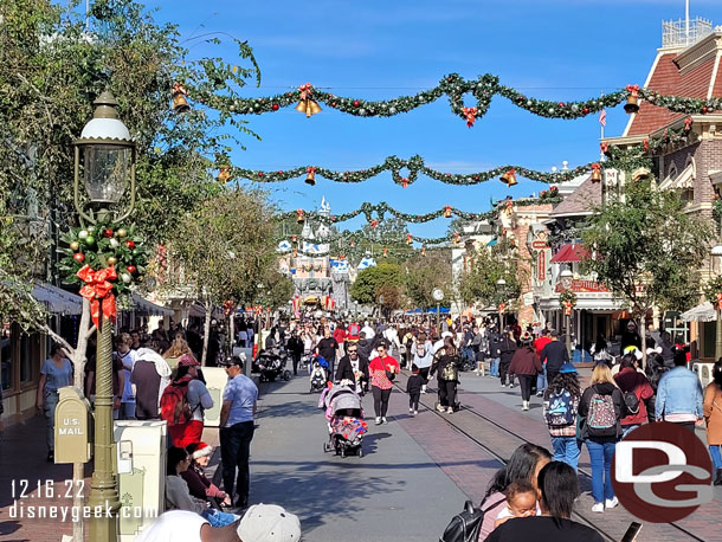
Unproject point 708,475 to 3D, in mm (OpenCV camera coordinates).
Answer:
(1307, 768, 4078)

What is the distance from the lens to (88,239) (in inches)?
359

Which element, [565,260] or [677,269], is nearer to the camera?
[677,269]

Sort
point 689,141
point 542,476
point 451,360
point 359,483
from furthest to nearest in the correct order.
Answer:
point 689,141
point 451,360
point 359,483
point 542,476

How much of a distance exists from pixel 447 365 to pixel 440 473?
8528 millimetres

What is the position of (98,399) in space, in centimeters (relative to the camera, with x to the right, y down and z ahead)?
(-200, 98, 828)

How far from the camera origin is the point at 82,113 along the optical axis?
1395cm

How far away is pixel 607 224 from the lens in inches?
1367

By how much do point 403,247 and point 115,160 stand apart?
5808 centimetres

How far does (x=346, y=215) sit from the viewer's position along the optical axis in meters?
33.6

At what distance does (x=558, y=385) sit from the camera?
12.1 m

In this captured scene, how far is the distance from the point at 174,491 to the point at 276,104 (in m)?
9.37

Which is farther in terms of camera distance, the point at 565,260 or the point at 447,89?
the point at 565,260

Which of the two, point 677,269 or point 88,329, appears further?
point 677,269

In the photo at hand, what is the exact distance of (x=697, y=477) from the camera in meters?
3.99

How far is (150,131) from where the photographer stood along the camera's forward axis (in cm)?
1566

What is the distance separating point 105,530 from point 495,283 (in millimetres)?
55294

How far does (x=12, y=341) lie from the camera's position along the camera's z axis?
2280 cm

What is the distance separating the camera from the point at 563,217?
59.4 m

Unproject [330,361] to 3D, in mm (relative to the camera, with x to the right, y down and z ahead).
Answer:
(-811, 2433, 29125)

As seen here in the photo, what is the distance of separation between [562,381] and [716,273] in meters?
25.0

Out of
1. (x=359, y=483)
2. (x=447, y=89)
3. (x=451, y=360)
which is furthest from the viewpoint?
(x=451, y=360)

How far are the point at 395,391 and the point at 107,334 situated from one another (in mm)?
23924
